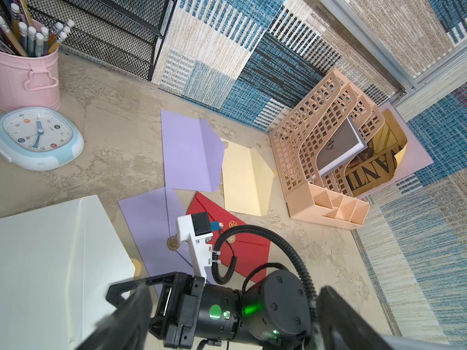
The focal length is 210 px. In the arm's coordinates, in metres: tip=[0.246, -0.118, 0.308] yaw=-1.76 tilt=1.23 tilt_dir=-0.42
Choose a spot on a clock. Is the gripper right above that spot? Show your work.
Clock: at (36, 139)
Where the gripper would land: (123, 339)
Error right in the picture ≈ -0.204 m
Error up in the picture ≈ 0.223 m
Picture right, in the arm's axes = (cos(yaw), sin(yaw)) = (cos(-1.76), sin(-1.76)) = (-0.188, -0.982)
Picture up, in the arm's axes = (-sin(yaw), cos(yaw)) = (0.982, -0.188)
Move = error right × picture right + error up × picture up = -0.204 × (-0.188, -0.982) + 0.223 × (0.982, -0.188) = (0.257, 0.158) m
Goal = tip + move = (0.246, -0.118) + (0.257, 0.158) = (0.503, 0.040) m
Length of the move = √(0.257² + 0.158²) = 0.302 m
Lined up (within 0.02 m)? 0.302 ≥ 0.02, so no
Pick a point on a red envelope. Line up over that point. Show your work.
Red envelope: at (250, 245)
Where the gripper would land: (123, 339)
Error right in the picture ≈ 0.216 m
Error up in the picture ≈ 0.172 m
Picture right, in the arm's axes = (cos(yaw), sin(yaw)) = (cos(-1.76), sin(-1.76)) = (-0.188, -0.982)
Picture up, in the arm's axes = (-sin(yaw), cos(yaw)) = (0.982, -0.188)
Move = error right × picture right + error up × picture up = 0.216 × (-0.188, -0.982) + 0.172 × (0.982, -0.188) = (0.128, -0.244) m
Goal = tip + move = (0.246, -0.118) + (0.128, -0.244) = (0.374, -0.362) m
Length of the move = √(0.128² + (-0.244)²) = 0.276 m
Lined up already (within 0.02 m)? 0.276 ≥ 0.02, so no
